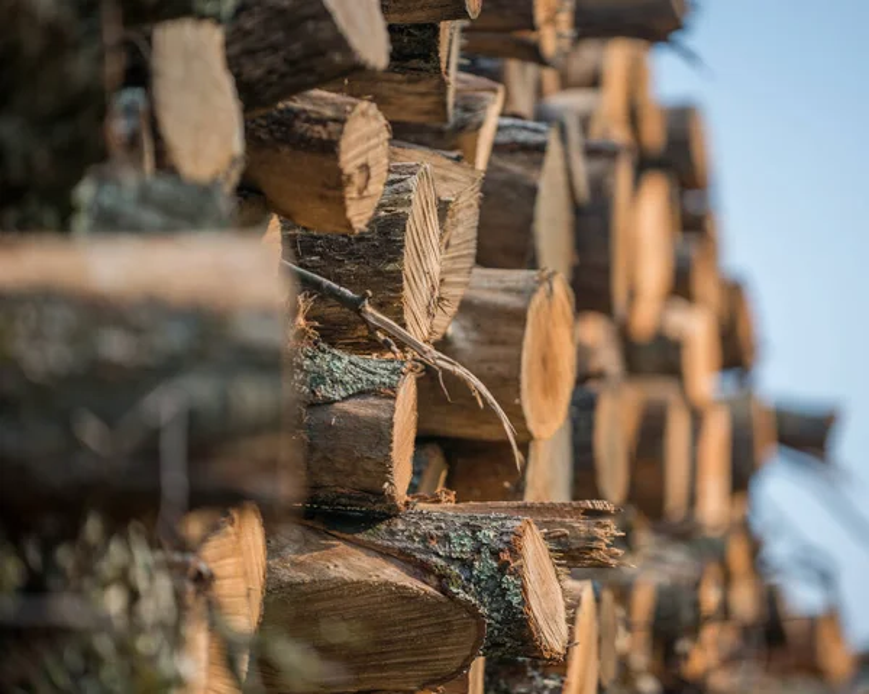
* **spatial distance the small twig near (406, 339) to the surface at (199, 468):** 0.59 m
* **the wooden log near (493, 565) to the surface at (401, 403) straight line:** 0.20 m
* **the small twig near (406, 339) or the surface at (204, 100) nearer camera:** the surface at (204, 100)
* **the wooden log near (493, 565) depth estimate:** 2.22 m
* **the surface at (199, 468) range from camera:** 1.65 m
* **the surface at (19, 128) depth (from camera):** 1.73 m
